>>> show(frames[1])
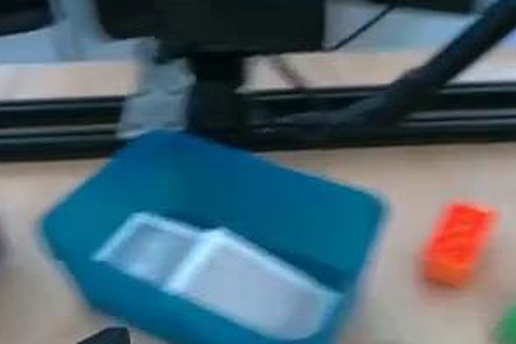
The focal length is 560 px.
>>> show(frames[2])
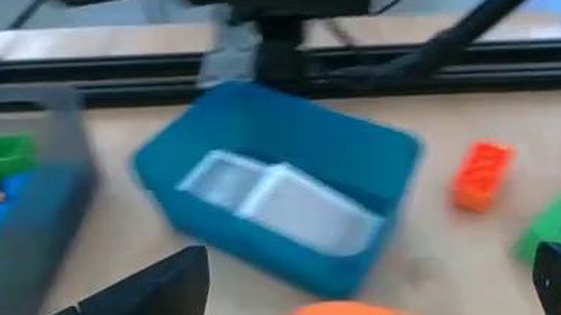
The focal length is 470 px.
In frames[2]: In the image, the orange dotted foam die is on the right.
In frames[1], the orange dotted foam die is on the right.
